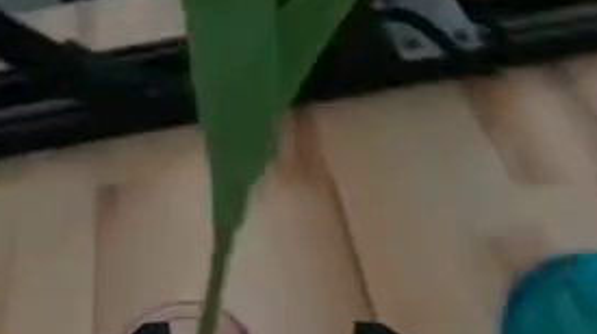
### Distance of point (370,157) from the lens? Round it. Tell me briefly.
Roughly 0.42 m from the viewpoint.

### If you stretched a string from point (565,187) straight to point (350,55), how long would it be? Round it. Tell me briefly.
Roughly 0.15 m.

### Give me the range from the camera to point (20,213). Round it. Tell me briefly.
Roughly 0.40 m.

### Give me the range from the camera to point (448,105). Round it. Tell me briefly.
About 0.45 m from the camera.

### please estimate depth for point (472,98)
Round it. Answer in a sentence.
That's 0.45 m.

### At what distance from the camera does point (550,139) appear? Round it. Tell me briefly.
0.42 m, roughly.

